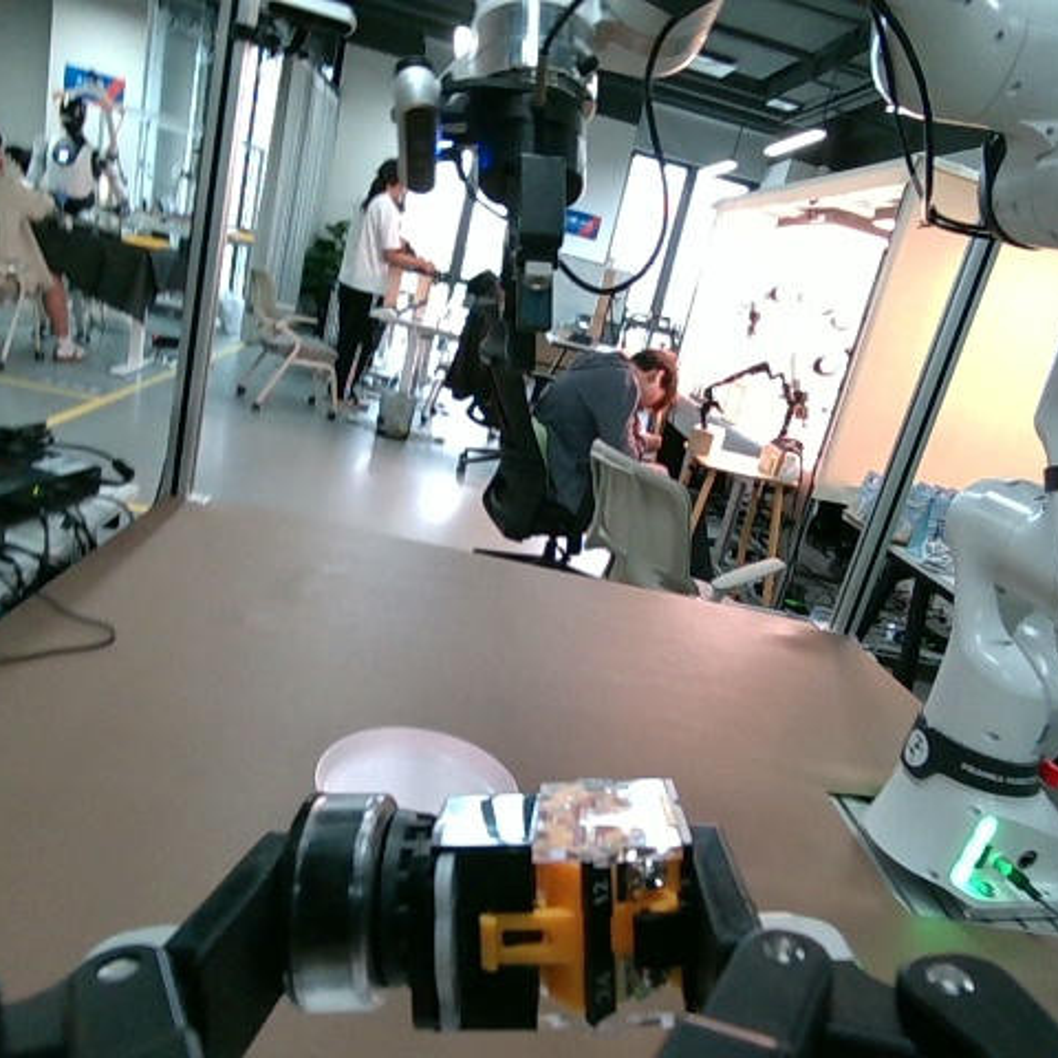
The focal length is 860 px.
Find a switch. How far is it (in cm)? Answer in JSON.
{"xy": [552, 904], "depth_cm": 13.2}
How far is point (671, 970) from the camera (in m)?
0.132
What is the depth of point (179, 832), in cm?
67.3
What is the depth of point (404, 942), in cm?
13.5
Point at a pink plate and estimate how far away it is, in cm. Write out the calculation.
Pixel: (415, 768)
Edge pixels: (325, 751), (516, 789)
Size in pixels = √((516 − 325)² + (789 − 751)²) = 195 px
Real size ≈ 18.3 cm
Distance = focal length × real size / size in pixels = 860 × 18.3 / 195 = 80.7 cm
